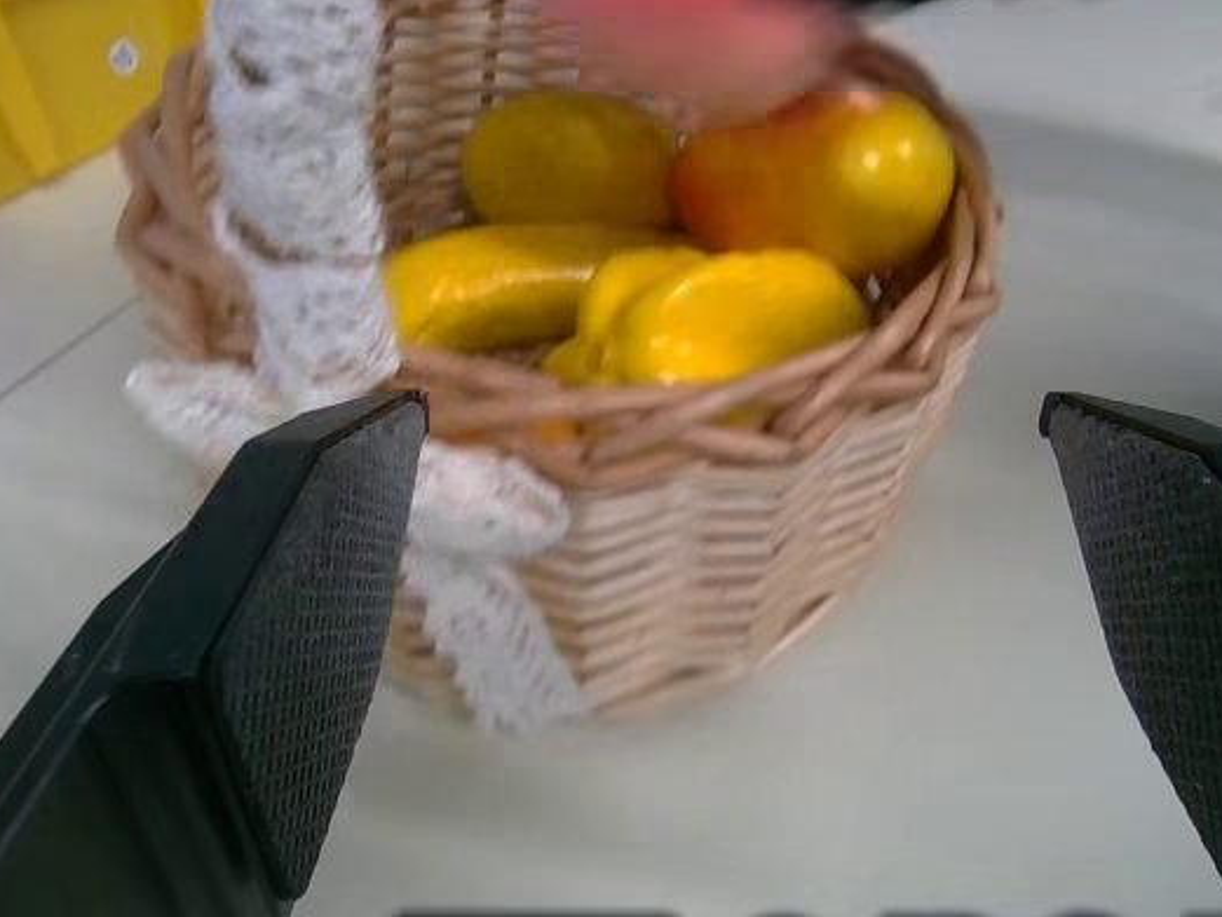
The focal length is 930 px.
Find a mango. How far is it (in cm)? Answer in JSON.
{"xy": [840, 181], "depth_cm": 20.7}
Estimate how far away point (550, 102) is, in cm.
28.6
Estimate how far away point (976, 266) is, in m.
0.195
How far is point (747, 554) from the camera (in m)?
0.186
